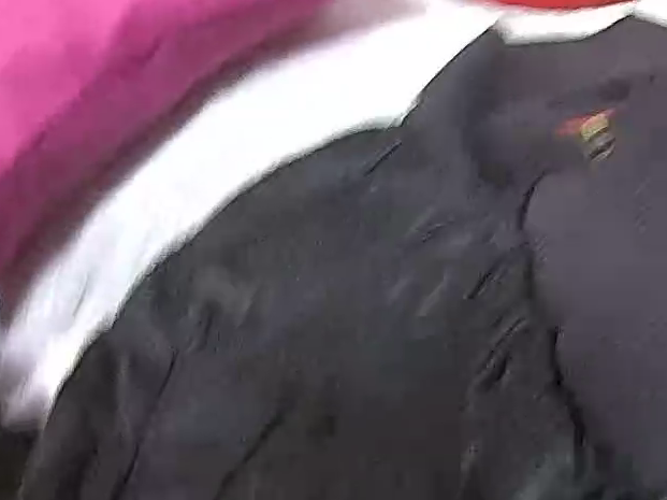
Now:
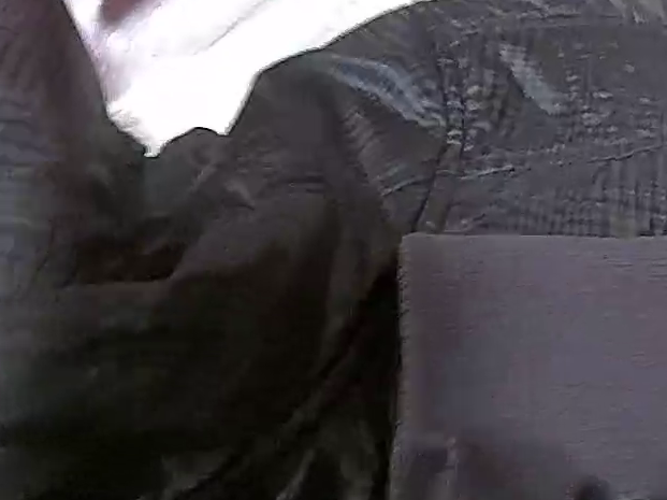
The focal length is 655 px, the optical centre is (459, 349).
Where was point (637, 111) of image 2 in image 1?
[296, 285]
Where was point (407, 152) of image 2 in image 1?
[145, 392]
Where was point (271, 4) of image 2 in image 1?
[91, 283]
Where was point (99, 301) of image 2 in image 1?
out of view
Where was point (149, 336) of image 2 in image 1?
out of view
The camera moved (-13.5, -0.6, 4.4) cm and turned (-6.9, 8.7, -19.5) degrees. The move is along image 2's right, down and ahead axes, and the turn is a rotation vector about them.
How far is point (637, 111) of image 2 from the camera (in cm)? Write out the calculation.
Match in image 1: (296, 285)
Lens distortion: too large to triangulate
Depth: about 18.4 cm
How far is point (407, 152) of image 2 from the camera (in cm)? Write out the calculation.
Match in image 1: (145, 392)
Lens distortion: too large to triangulate
Depth: about 17.1 cm
